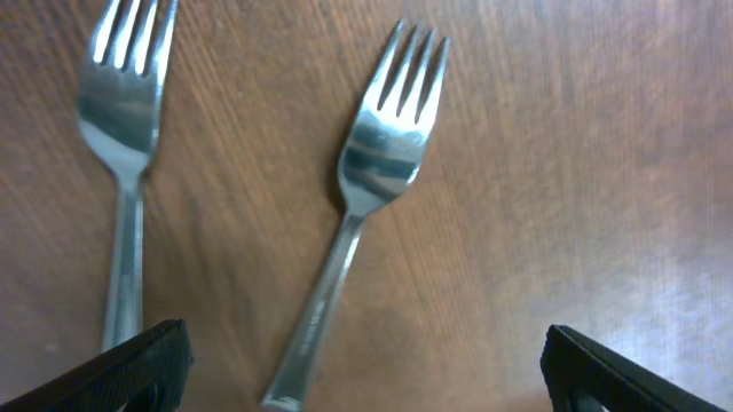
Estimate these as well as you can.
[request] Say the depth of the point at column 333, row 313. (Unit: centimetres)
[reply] That's 16.7 cm.
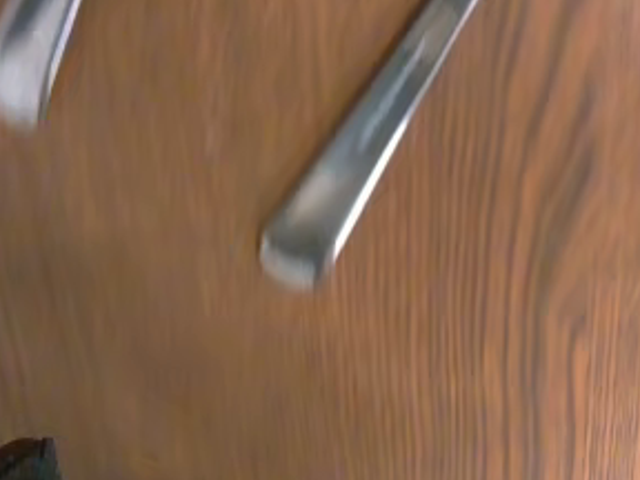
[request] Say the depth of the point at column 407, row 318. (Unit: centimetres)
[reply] That's 20.0 cm.
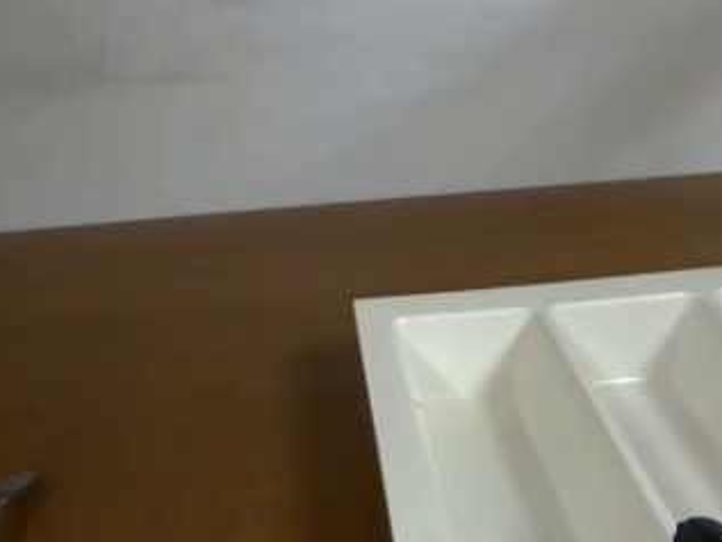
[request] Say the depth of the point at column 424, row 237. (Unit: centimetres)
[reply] That's 55.7 cm.
